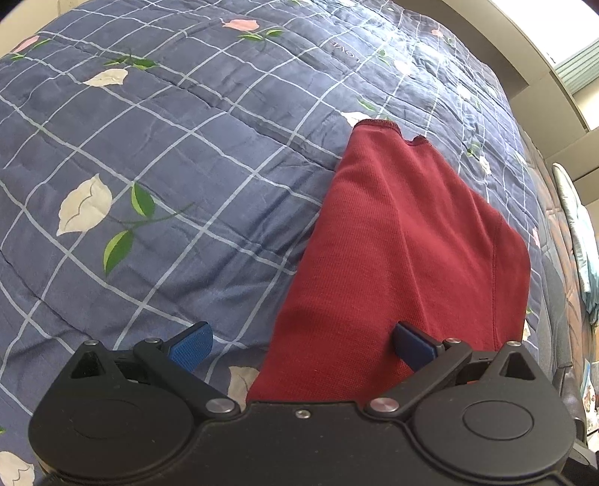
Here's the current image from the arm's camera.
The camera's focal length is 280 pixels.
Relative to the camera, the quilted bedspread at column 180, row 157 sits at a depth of 20 centimetres.
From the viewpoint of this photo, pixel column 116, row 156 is 17 centimetres away.
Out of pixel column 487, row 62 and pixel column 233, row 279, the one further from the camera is pixel column 487, row 62.
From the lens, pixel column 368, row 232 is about 17 centimetres away.
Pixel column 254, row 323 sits 19 centimetres from the camera.
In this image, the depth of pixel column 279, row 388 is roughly 12 centimetres.
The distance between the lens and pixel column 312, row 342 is 13 centimetres.
